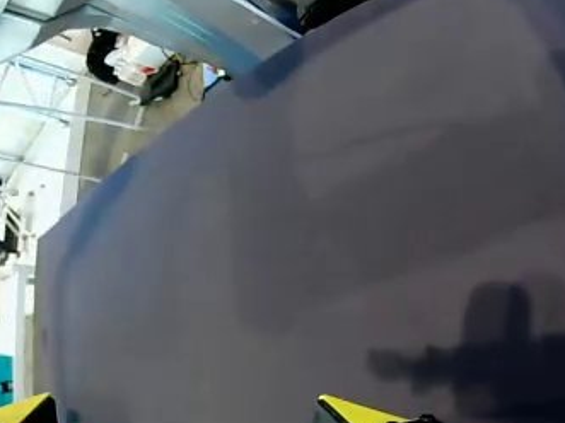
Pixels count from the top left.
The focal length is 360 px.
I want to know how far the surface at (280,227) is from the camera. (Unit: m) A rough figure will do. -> about 0.45 m
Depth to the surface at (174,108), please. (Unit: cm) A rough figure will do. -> about 208 cm
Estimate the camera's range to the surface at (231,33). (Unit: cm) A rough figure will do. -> about 80 cm
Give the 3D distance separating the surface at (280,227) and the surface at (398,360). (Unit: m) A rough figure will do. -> about 0.21 m
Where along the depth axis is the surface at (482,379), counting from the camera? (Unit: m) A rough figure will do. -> about 0.27 m
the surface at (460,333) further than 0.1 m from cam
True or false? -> true
